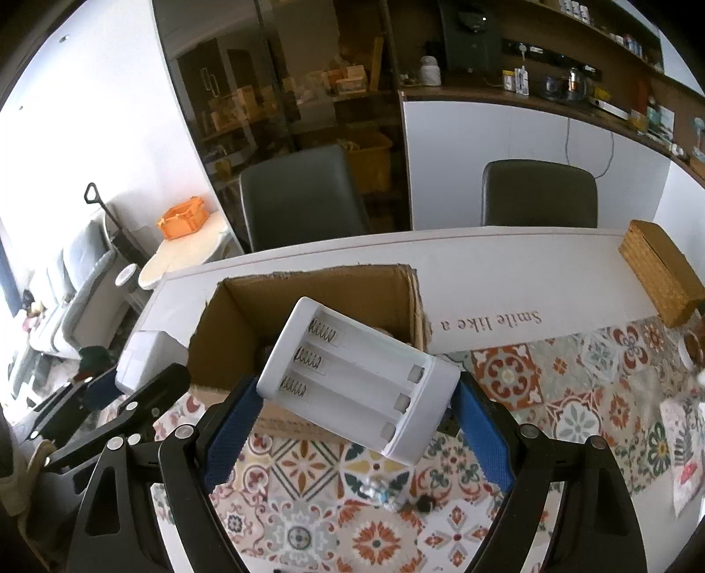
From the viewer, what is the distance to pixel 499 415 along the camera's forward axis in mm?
77

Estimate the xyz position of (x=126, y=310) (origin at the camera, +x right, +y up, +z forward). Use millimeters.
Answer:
(-1806, -55, 1561)

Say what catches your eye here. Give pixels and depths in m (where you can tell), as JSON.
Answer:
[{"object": "patterned tile runner", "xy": [573, 388], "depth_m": 0.280}, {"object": "white battery charger", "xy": [357, 379], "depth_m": 0.107}, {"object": "wicker box", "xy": [661, 273]}, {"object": "adapter", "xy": [141, 362], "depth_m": 0.114}]

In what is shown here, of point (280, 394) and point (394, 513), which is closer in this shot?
point (280, 394)

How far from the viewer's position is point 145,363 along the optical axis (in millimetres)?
113

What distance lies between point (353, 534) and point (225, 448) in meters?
0.264

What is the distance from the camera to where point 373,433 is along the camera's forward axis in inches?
3.92

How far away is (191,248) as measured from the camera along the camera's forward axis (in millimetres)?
1204

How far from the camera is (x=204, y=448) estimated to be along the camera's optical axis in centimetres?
6.3

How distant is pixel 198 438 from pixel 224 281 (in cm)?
27.5

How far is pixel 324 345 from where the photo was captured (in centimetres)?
11.0

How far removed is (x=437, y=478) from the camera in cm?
25.5

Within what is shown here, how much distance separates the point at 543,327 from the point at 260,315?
42.3cm

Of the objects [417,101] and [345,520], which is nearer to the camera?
[345,520]

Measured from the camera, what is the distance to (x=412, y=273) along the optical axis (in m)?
0.265

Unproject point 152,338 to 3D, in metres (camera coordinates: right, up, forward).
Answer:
(-0.114, -0.019, 0.120)

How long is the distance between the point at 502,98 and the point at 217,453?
1071 mm

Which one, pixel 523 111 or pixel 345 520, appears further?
pixel 523 111
